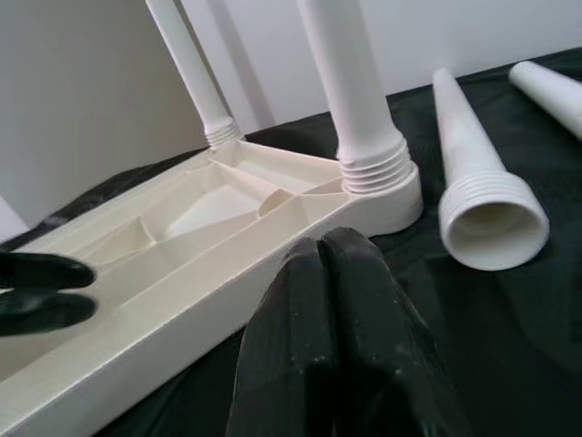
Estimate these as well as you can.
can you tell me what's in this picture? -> black gripper fingers are near a white plastic frame with two ribbed-end tubes standing in it, while two more white tubes lie on a black surface beside it.
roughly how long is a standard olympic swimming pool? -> 50 meters
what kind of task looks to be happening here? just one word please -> assembly
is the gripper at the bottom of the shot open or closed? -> it looks closed, with its two black fingers pressed together.
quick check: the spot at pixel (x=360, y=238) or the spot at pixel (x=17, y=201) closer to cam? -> the spot at pixel (x=360, y=238)
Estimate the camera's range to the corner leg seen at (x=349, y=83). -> 20.3 centimetres
